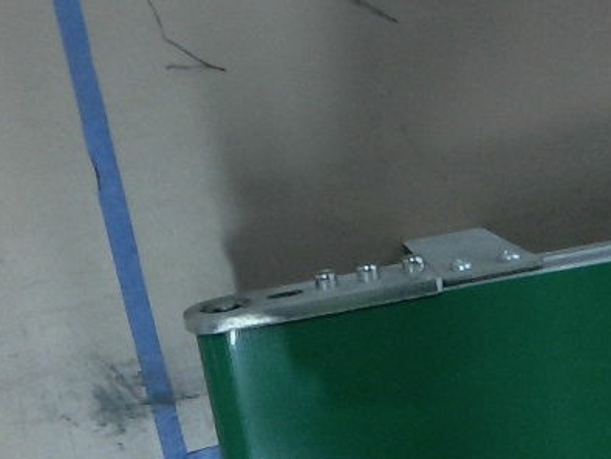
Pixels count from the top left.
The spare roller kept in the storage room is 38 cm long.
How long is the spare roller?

38 cm

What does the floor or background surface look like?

It is a plain grey-beige surface with some dark scuffs and marks.

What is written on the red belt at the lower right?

The belt at the lower right is green, not red, and no writing is visible on it.

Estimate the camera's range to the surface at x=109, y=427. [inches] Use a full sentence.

The camera is separated from the surface at x=109, y=427 by 11.8 inches.

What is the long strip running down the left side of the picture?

Blue tape

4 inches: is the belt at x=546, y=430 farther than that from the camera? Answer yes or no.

yes

